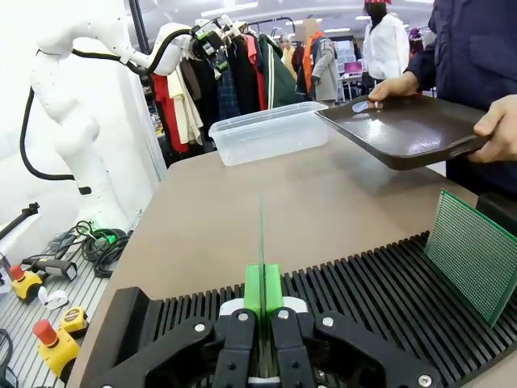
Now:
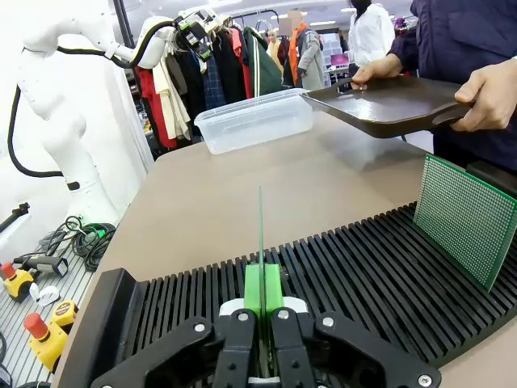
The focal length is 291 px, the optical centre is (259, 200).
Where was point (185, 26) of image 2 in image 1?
[202, 36]
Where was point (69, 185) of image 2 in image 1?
[81, 189]
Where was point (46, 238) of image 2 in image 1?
[55, 240]
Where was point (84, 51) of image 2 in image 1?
[99, 55]
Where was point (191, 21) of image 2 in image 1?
[208, 30]
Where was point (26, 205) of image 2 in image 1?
[36, 205]
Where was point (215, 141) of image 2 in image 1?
[228, 152]
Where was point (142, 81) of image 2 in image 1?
[156, 84]
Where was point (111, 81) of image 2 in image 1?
[126, 84]
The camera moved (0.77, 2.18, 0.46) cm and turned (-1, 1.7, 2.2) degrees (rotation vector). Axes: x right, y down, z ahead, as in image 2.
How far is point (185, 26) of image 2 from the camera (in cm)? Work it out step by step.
Same point in image 1: (202, 36)
Lens distortion: too large to triangulate
Depth by eye ≈ 67.1 cm
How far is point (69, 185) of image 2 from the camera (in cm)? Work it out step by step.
Same point in image 1: (81, 189)
Lens distortion: too large to triangulate
Depth by eye ≈ 77.0 cm
